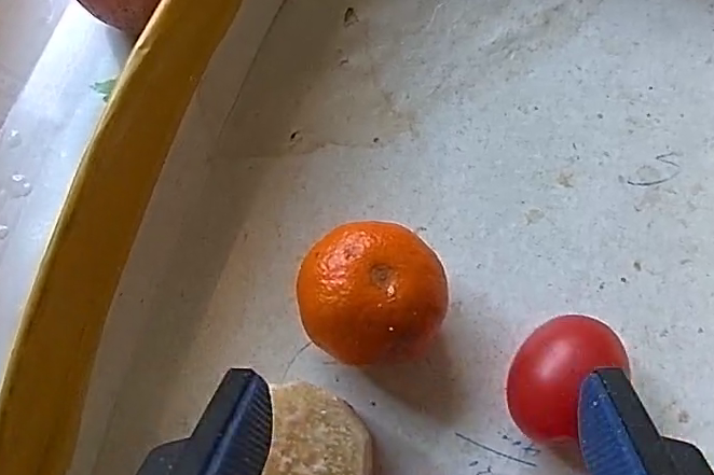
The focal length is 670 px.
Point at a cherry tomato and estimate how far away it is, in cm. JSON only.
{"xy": [561, 352], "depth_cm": 15.0}
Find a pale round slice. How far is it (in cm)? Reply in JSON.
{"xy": [321, 445], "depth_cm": 13.7}
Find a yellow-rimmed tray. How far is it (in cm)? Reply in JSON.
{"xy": [483, 22], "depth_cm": 20.7}
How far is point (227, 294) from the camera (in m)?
0.175
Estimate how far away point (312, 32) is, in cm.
20.2
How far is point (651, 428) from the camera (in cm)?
9.7
